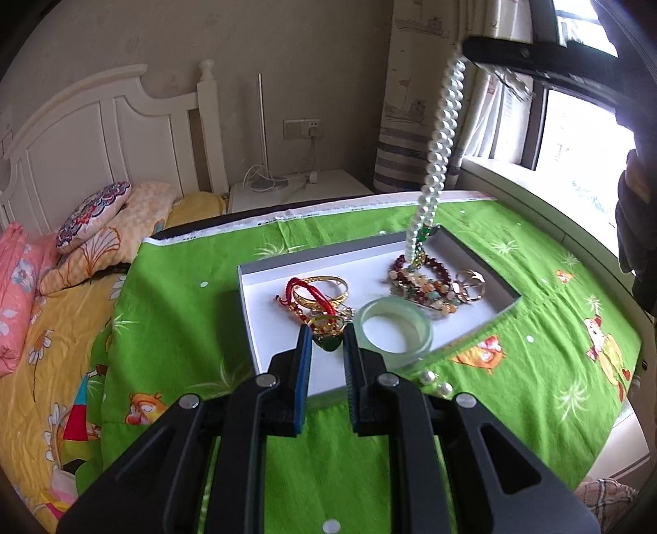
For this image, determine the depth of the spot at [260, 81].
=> 71.2 centimeters
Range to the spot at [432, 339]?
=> 21.3 centimeters
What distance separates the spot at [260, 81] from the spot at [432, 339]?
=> 96.5 centimeters
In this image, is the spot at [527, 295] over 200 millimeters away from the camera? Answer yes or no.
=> Yes
